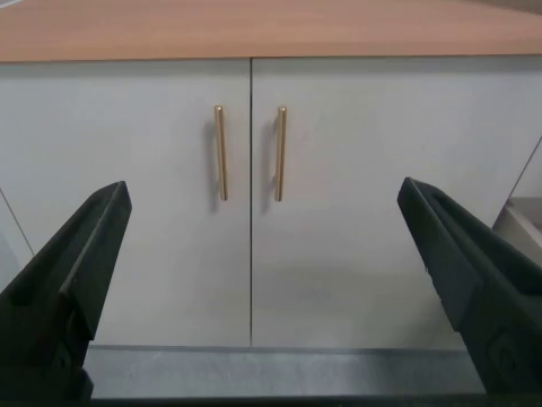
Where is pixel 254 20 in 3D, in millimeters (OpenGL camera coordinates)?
(-24, 262, -532)

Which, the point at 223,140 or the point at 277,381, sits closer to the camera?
the point at 223,140

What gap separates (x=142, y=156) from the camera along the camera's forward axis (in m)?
0.53

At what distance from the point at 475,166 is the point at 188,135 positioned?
42.1 centimetres

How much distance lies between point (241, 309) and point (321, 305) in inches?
6.50

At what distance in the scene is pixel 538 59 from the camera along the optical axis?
0.47 m

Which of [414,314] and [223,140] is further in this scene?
[414,314]

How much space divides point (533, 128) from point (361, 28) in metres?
0.27

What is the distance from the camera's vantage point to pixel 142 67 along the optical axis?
1.471 feet

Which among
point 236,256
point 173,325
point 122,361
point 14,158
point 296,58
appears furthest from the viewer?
point 122,361

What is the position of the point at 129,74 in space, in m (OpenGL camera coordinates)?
(-0.179, 0.163, -0.453)

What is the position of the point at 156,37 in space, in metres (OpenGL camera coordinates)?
(-0.141, 0.204, -0.445)

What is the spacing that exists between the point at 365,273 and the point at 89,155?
519 mm

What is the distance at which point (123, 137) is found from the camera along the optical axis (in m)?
0.51

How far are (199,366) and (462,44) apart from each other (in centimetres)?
85.2

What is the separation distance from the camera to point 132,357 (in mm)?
916

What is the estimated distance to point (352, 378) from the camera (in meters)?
0.91

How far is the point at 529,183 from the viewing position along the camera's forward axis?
59.1cm

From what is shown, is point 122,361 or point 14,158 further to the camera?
point 122,361

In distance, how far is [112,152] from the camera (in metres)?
0.52

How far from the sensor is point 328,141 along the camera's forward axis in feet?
1.73

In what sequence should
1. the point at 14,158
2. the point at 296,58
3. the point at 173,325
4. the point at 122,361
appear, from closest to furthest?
the point at 296,58
the point at 14,158
the point at 173,325
the point at 122,361

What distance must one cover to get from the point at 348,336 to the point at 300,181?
44.6 cm
